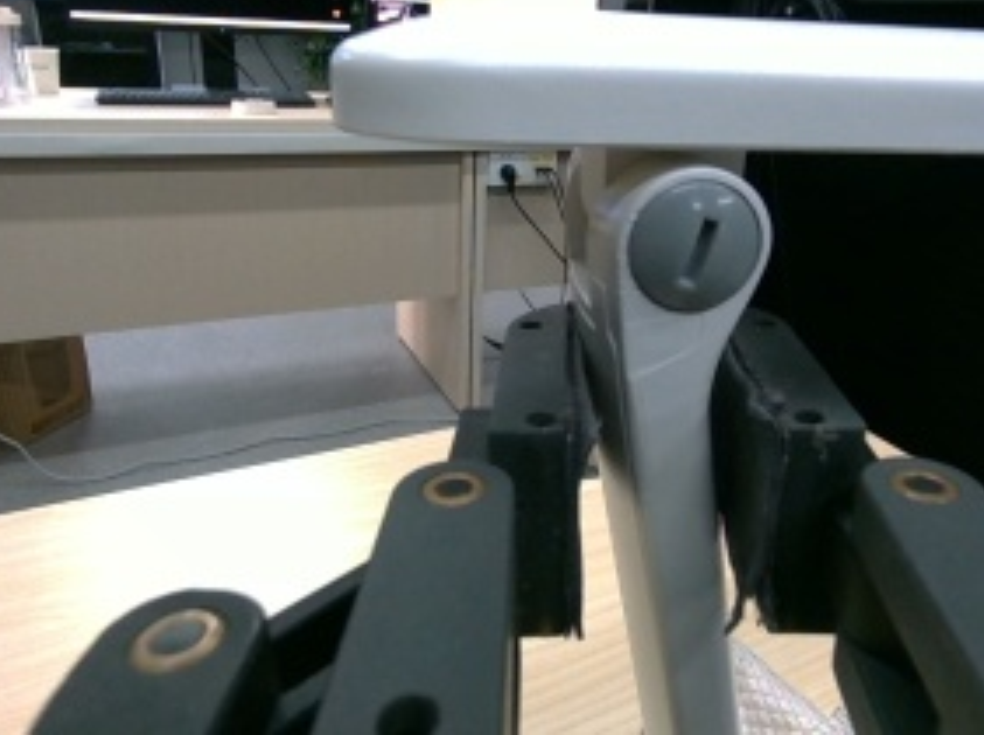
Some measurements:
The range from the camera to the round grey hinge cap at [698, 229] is 76 millimetres.
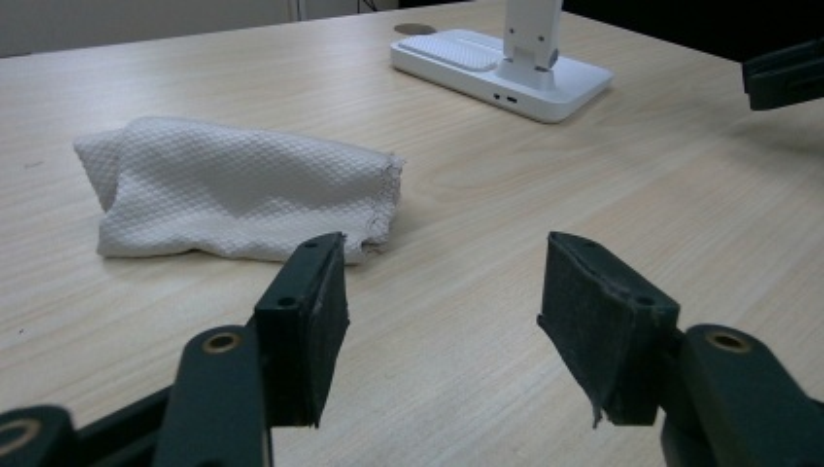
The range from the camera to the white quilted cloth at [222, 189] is 196 millimetres.
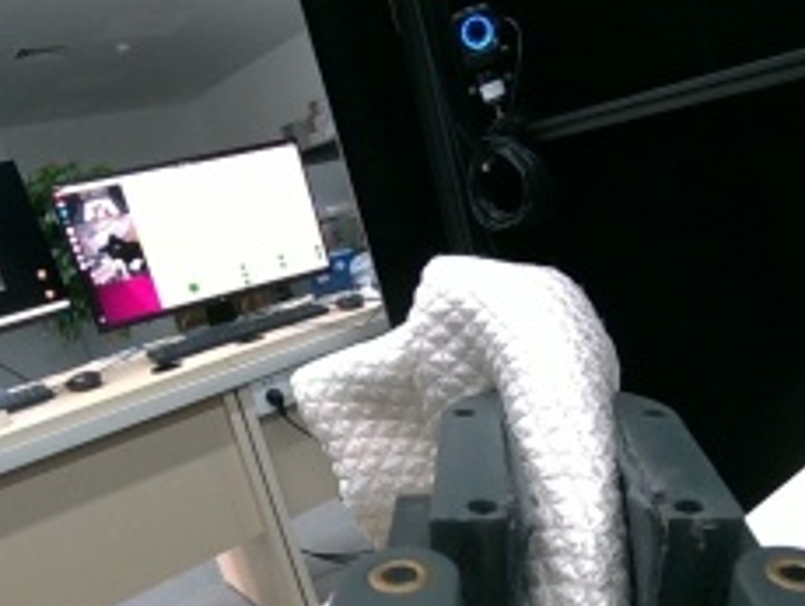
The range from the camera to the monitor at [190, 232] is 1886 millimetres.
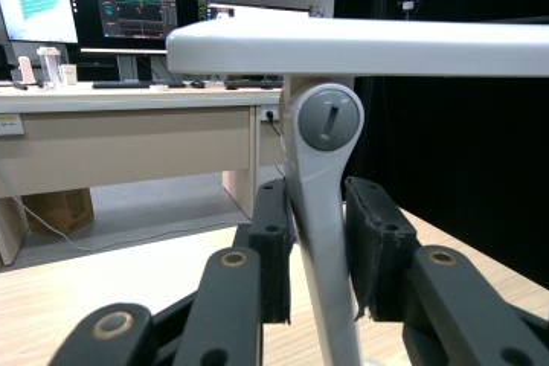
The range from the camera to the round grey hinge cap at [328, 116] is 75 millimetres.
